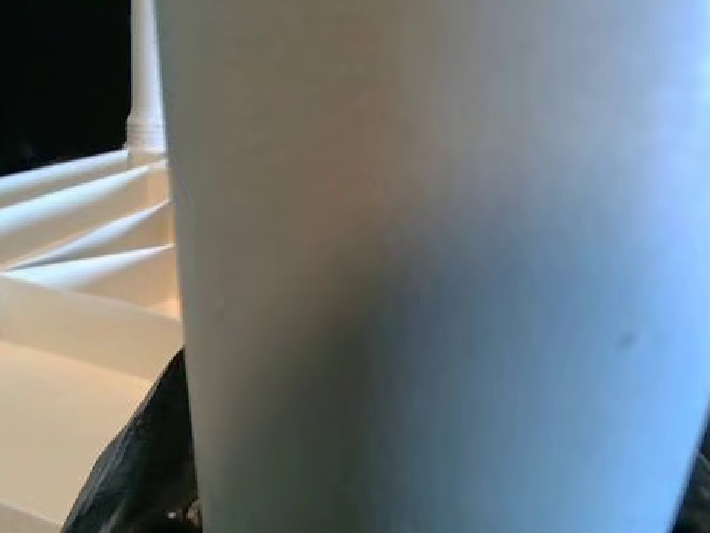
Looking at this photo, what's the depth of point (x=429, y=48)? Use mm. No need to be exact.
~46 millimeters.
How far off is point (x=138, y=463) from whoever took this picture? Use mm. No need to be exact.
~62 millimeters.
does point (x=194, y=515) exceed 80 millimeters in distance from the camera
(yes/no)
No.
Please give distance of point (x=429, y=48) from point (x=351, y=28). Use mm. No need to be exact.
~6 millimeters.
Point (x=190, y=526) — depth? Use mm. No need to be exact.
~58 millimeters.
What's the spatial distance between point (x=190, y=526) and point (x=138, y=463)? Use mm. No need to be exact.
~9 millimeters.
